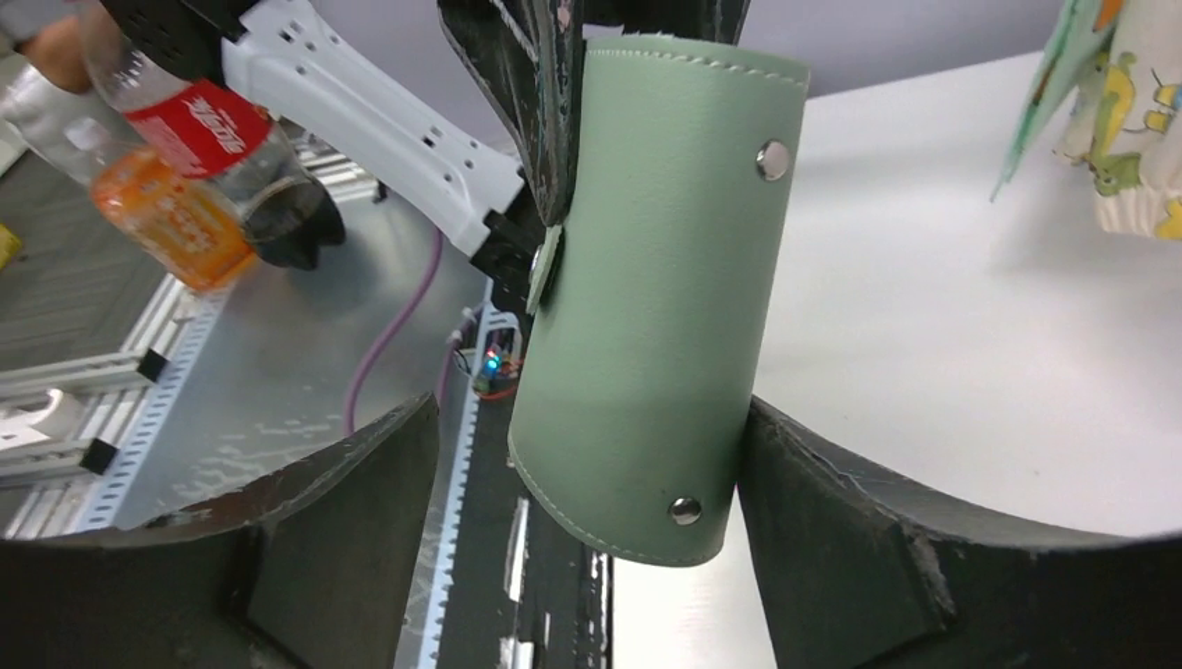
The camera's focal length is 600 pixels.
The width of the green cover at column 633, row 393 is 4 cm.
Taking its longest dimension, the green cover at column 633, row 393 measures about 10 cm.
